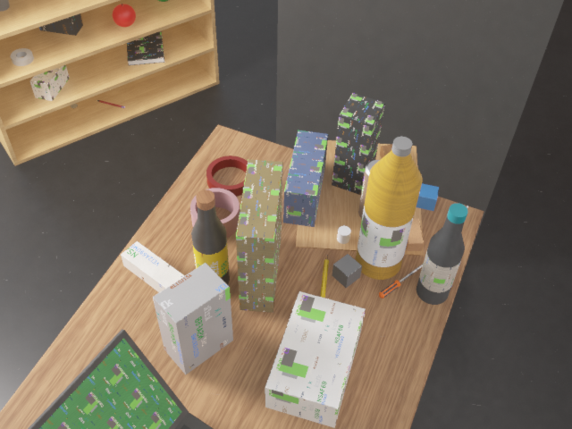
[request] Depth estimate for the cap @ 343,234, please. Give it in m.
[reply] Roughly 1.33 metres.
[request] What depth does the camera see the screwdriver @ 396,284 at, in m?
[reply] Maybe 1.28 metres.
[request] Need the farther of the point at 5,11 and the block @ 347,271 from the camera.
[reply] Farther: the point at 5,11
[request] Estimate how far from the lens the point at 442,295 is. Give it in m.
[reply] Around 1.25 metres.
[request] From this vantage point, how far off is the bottle @ 210,237, in m?
[reply] About 1.16 metres from the camera.
[request] I'd like to know the distance between the screwdriver @ 396,284 and the cap @ 343,234. Give it in m.
[reply] roughly 0.14 metres
[request] Could you estimate how much farther the point at 161,126 is from the camera than the point at 269,381, in m?
[reply] Something like 1.39 metres.
[request] Is the point at 465,300 more remote from the camera than the point at 127,418? (Y/N)
[reply] Y
